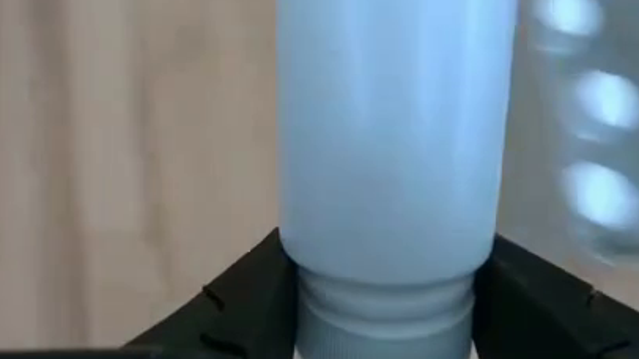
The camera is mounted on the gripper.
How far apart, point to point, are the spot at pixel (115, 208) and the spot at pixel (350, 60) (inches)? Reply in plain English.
Measured point to point, the spot at pixel (115, 208) and the spot at pixel (350, 60) are 10.8 in apart.

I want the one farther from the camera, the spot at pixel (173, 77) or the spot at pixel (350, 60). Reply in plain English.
Of the spot at pixel (173, 77) and the spot at pixel (350, 60), the one sitting further away is the spot at pixel (173, 77).

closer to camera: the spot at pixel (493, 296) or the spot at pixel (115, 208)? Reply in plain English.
Checking the spot at pixel (493, 296) against the spot at pixel (115, 208), the one with less depth is the spot at pixel (493, 296).

